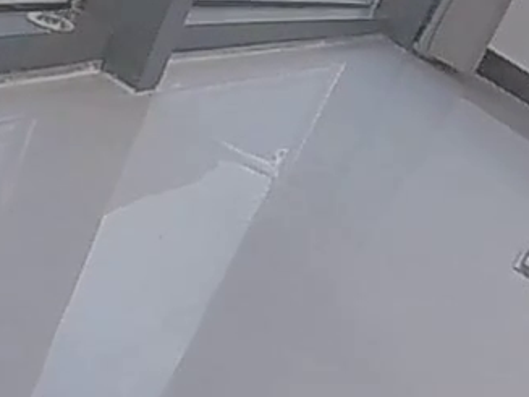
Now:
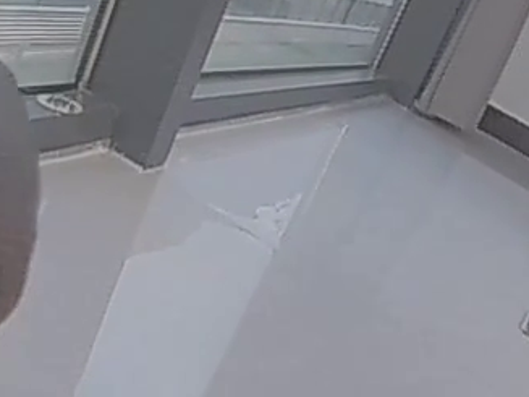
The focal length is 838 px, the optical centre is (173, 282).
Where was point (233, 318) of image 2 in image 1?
[227, 252]
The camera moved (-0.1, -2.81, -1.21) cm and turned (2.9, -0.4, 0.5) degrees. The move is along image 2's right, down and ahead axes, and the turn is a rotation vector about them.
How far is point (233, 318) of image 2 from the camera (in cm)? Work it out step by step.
In image 1: (227, 252)
Lens distortion: small
Corrected for the turn = (227, 252) rotated by (-2.9, 0.4, -0.5) degrees = (233, 294)
Disparity in y = 294 − 318 = -24 px
Pixels from centre = 294 − 282 = 12 px
Depth = (focal length × move down − pixels from centre × move ahead) / disparity = (838 × (-2.81) − 12 × (-1.21)) / (-24) = (-2354.78 − (-14.52)) / (-24) = -2340.26 / (-24) = 97.5 cm
